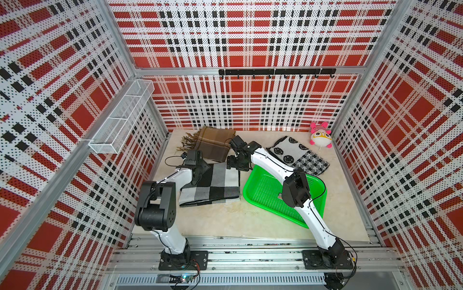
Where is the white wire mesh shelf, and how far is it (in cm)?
(110, 138), 69.5 cm
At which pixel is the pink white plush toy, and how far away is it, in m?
(321, 136), 1.110 m
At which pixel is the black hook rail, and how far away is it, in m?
(254, 72), 0.899 m
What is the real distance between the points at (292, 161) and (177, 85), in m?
0.788
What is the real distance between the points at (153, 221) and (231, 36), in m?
0.804
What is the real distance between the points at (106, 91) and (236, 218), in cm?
80.6
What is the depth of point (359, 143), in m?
1.007
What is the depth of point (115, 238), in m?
0.785
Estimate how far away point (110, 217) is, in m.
0.755
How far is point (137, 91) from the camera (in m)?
0.908
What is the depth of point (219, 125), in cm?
125.6
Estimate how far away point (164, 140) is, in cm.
126.1
